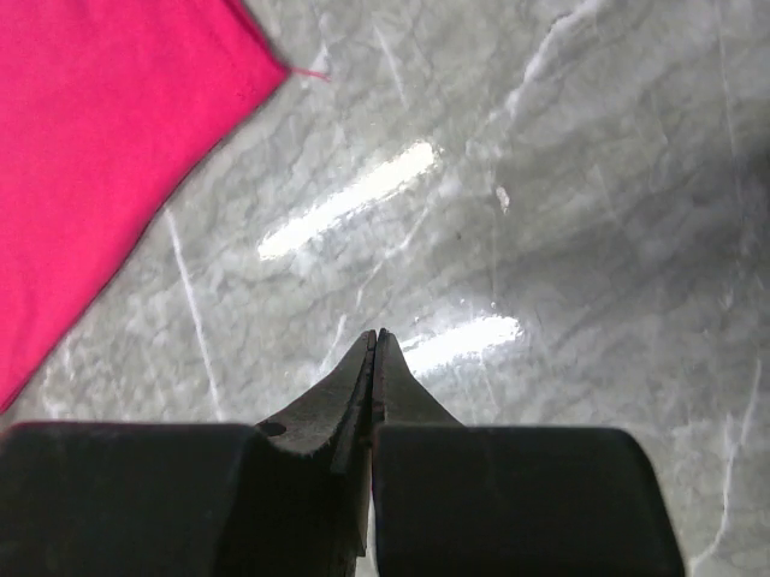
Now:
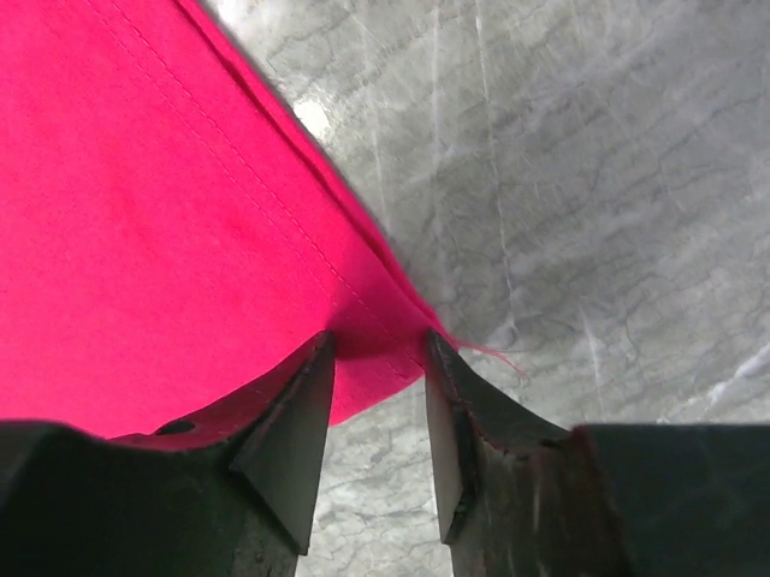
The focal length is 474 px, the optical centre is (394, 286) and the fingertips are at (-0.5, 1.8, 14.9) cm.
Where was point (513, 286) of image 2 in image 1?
[320, 13]
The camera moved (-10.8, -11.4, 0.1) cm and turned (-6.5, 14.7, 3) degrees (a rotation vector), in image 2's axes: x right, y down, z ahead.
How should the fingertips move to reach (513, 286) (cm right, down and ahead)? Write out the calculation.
Match in image 1: (320, 13)
Lens distortion: small
With the camera's turn undone = (320, 13) rotated by (6.5, -14.7, -3) degrees = (156, -84)
Parallax in y = -84 - 286 = -370 px
Pixels from centre = -84 - 286 = -370 px
Depth = (focal length * move down - pixels from centre * move ahead) / parallax = (474 * (-11.4) - (-370) * 0.1) / (-370) = (-5403.6 - (-37)) / (-370) = -5366.6 / (-370) = 14.5 cm
Right of the camera = (x - centre x) * depth / focal length = (513 - 394) * 14.5 / 474 = 3.6 cm
Down from the camera = (y - centre y) * depth / focal length = (286 - 286) * 14.5 / 474 = 0.0 cm
Offset = (right, down, depth) - fingertips = (3.6, 0.0, 14.5) - (-0.5, 1.8, 14.9) = (4.1, -1.8, -0.4) cm
Is that point where the fingertips would close? maybe
